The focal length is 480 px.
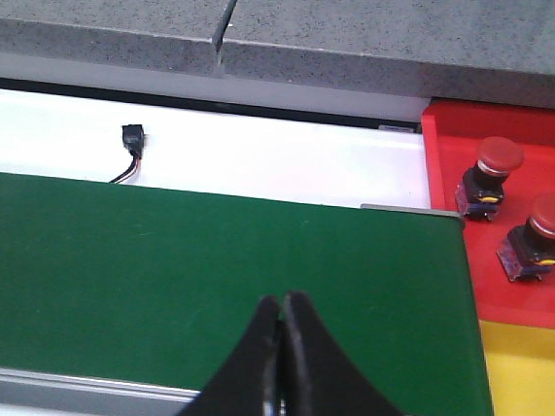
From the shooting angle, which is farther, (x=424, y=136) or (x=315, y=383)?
(x=424, y=136)

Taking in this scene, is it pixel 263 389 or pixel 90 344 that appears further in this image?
pixel 90 344

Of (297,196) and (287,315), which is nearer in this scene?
(287,315)

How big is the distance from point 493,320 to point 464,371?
78mm

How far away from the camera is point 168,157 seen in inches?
19.34

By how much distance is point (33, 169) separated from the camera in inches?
18.77

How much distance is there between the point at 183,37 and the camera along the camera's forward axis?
1.508 ft

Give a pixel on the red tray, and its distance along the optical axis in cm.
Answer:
(449, 135), 51.4 cm

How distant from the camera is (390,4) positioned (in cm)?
51.2

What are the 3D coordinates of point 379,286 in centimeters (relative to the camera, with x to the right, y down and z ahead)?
(6.9, 5.3, 32.3)

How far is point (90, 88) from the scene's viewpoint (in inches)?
21.53

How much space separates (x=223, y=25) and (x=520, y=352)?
1.278 feet

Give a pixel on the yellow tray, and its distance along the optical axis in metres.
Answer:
(517, 368), 0.358 metres

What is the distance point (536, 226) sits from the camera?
0.361 meters

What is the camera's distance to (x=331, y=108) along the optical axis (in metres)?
0.522

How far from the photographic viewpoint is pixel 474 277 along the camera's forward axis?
407 millimetres

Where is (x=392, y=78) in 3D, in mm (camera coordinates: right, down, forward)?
(112, -126, 465)

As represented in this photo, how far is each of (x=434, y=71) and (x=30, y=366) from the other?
40.4 cm
